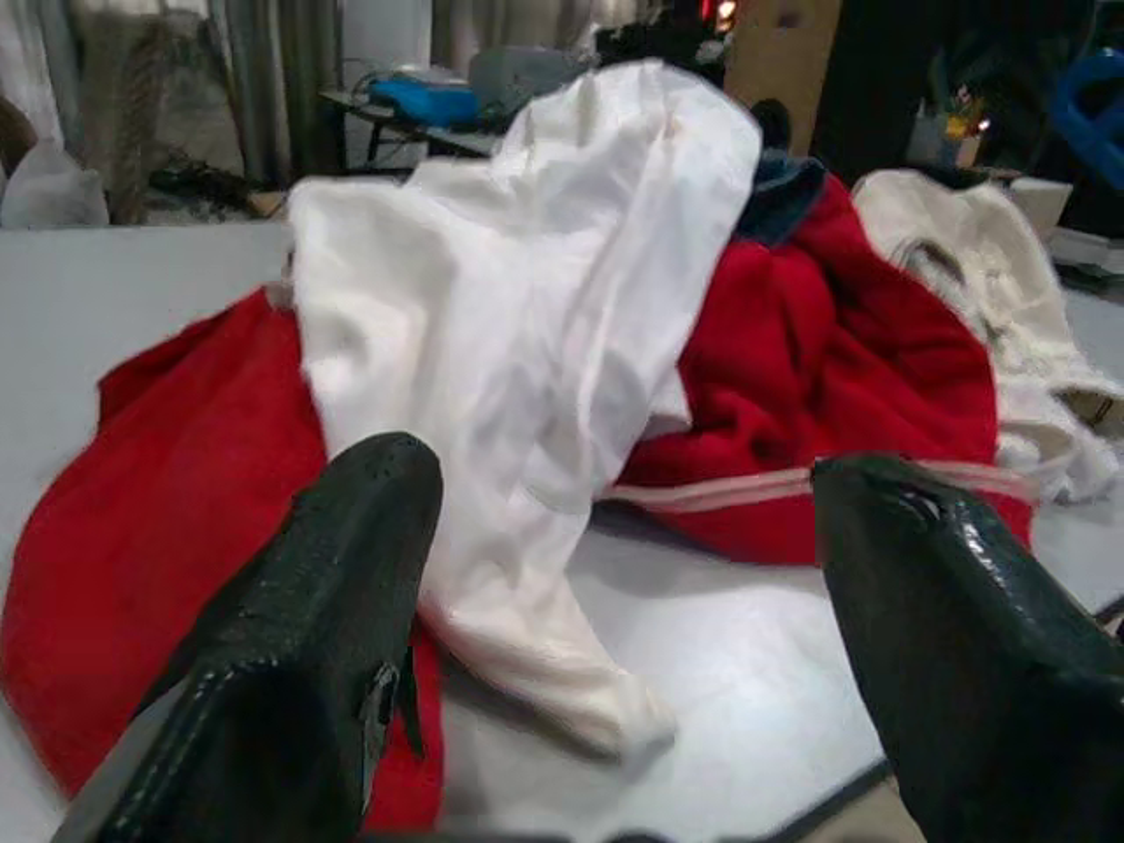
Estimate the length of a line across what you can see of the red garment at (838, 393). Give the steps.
Real span ≈ 14.6 cm
Edge pixels: (696, 328), (993, 465)
Apparent span = √((993 - 696)² + (465 - 328)²) = 327 px
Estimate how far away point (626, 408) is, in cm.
29.6
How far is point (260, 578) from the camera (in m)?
0.07
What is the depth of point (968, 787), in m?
0.07
